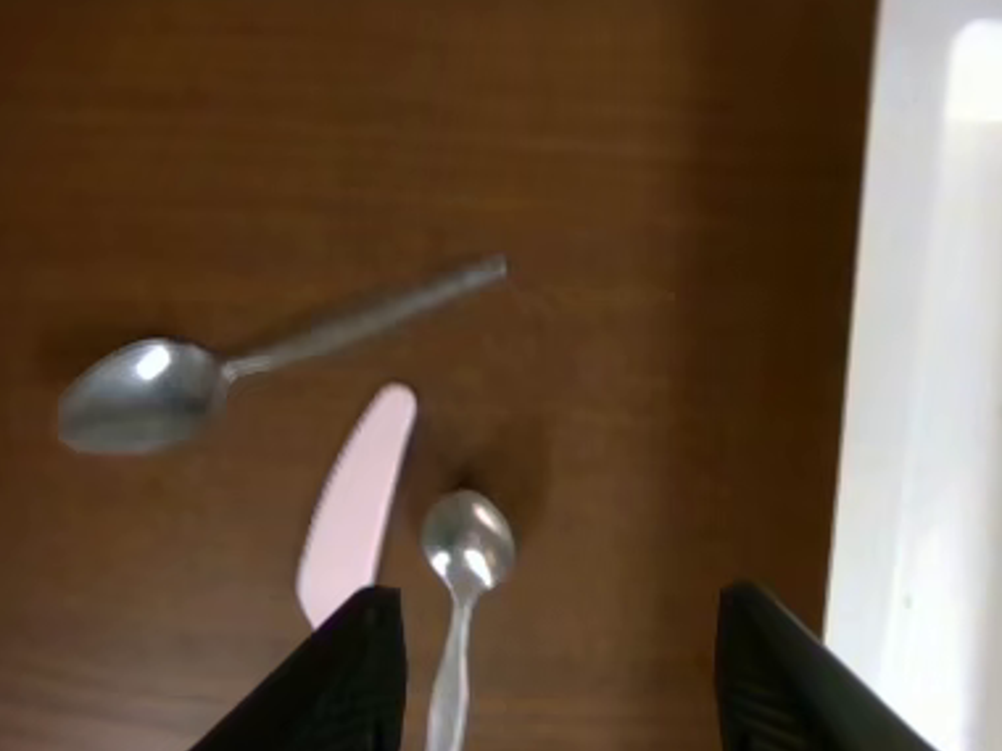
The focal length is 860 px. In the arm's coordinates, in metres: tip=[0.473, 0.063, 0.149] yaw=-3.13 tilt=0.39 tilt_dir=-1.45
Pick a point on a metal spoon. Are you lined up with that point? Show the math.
Metal spoon: at (146, 399)
Spot straight below the gripper: (588, 406)
Gap right in the picture ≈ -0.131 m
Gap up in the picture ≈ 0.001 m
Picture right, in the arm's axes = (cos(yaw), sin(yaw)) = (cos(-3.13), sin(-3.13)) = (-1.000, -0.012)
Picture up, in the arm's axes = (-sin(yaw), cos(yaw)) = (0.012, -1.000)
Move = gap right × picture right + gap up × picture up = -0.131 × (-1.000, -0.012) + 0.001 × (0.012, -1.000) = (0.131, 0.001) m
Target = tip + move = (0.473, 0.063) + (0.131, 0.001) = (0.604, 0.064) m
Length of the move = √(0.131² + 0.001²) = 0.131 m
Lined up (within 0.02 m)? 0.131 ≥ 0.02, so no
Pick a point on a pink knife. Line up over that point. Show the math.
Pink knife: at (349, 517)
Spot straight below the gripper: (588, 406)
Gap right in the picture ≈ -0.071 m
Gap up in the picture ≈ -0.035 m
Picture right, in the arm's axes = (cos(yaw), sin(yaw)) = (cos(-3.13), sin(-3.13)) = (-1.000, -0.012)
Picture up, in the arm's axes = (-sin(yaw), cos(yaw)) = (0.012, -1.000)
Move = gap right × picture right + gap up × picture up = -0.071 × (-1.000, -0.012) + (-0.035) × (0.012, -1.000) = (0.071, 0.036) m
Target = tip + move = (0.473, 0.063) + (0.071, 0.036) = (0.544, 0.099) m
Length of the move = √(0.071² + 0.036²) = 0.080 m
Lined up already (within 0.02 m)? 0.080 ≥ 0.02, so no
